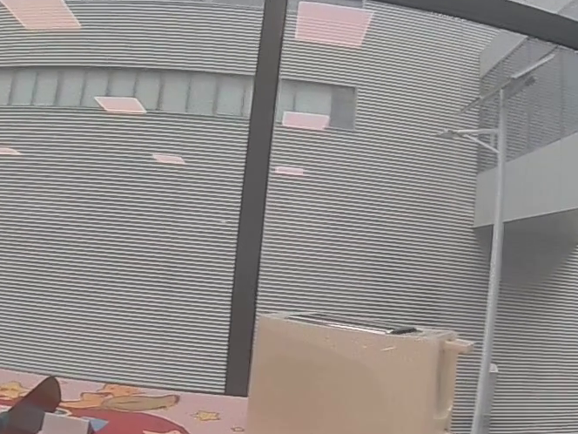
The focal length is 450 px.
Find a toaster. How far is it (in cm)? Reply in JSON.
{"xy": [358, 398], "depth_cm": 46.5}
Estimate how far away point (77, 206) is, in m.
1.456
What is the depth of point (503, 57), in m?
1.524
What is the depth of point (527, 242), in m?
1.555
